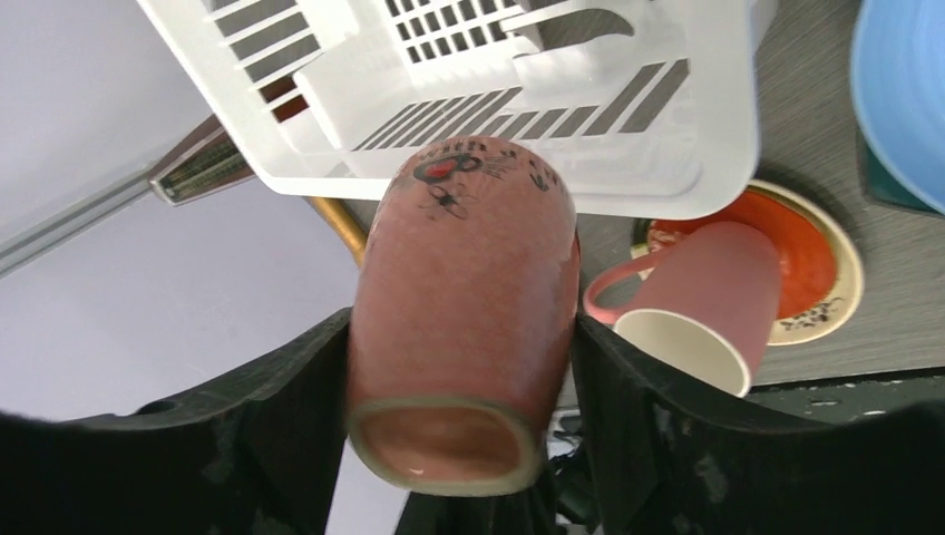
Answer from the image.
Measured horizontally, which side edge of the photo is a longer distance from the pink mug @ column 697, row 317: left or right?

left

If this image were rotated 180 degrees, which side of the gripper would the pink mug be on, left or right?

left

